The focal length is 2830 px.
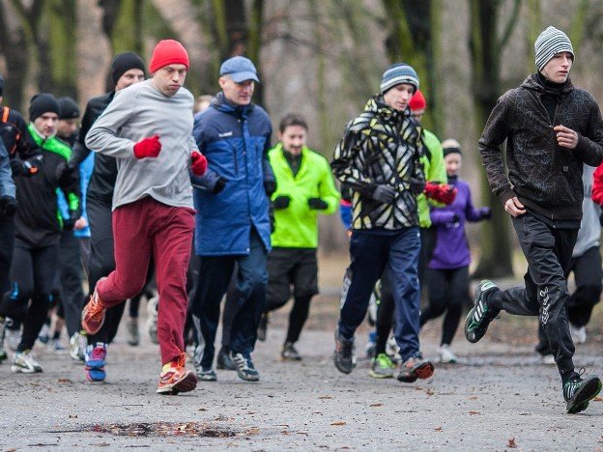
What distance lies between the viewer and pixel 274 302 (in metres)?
25.0

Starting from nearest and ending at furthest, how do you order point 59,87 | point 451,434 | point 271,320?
point 451,434 → point 271,320 → point 59,87

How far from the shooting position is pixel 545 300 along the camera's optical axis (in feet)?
52.9

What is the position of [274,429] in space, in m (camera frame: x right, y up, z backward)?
(-0.13, -1.03, -14.33)

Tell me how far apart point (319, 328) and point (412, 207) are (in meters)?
13.7

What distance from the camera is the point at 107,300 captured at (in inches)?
727

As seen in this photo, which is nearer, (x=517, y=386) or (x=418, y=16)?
(x=517, y=386)

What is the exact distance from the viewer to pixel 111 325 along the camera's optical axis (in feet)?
64.9

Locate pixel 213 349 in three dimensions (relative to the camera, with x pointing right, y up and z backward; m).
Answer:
(-0.63, -0.88, -20.13)

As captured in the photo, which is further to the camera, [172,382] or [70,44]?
[70,44]

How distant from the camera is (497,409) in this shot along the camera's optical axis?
1619cm

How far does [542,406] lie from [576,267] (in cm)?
726

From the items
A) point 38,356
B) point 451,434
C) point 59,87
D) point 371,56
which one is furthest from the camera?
point 371,56

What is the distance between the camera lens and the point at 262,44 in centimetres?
4915

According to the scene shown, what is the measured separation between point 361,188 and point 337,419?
15.0 ft

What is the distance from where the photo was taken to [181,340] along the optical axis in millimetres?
17584

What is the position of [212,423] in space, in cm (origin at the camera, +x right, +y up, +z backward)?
(-47, -103, -1472)

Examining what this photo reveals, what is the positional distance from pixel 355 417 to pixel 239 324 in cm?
484

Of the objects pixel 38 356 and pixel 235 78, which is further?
pixel 38 356

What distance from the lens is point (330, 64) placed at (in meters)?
75.3

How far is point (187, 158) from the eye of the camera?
18022 millimetres

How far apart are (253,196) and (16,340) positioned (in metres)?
6.10

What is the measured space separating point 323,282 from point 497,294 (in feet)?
113
